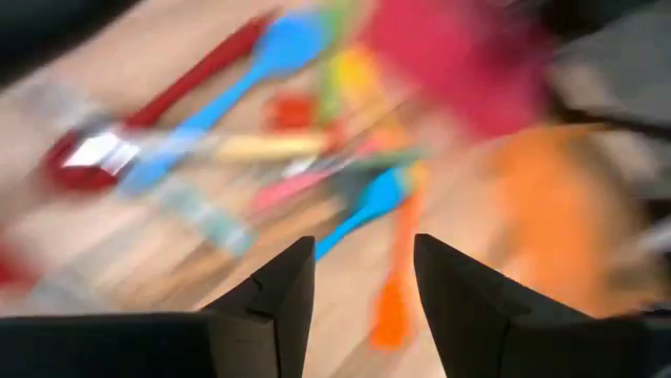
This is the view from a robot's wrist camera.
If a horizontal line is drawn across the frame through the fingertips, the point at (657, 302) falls below it.
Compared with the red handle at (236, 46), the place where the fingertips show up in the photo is lower.
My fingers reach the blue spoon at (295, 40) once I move 5.9 centimeters left, 8.6 centimeters up and 31.9 centimeters forward.
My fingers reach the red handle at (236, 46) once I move 11.6 centimeters left, 7.7 centimeters up and 28.3 centimeters forward.
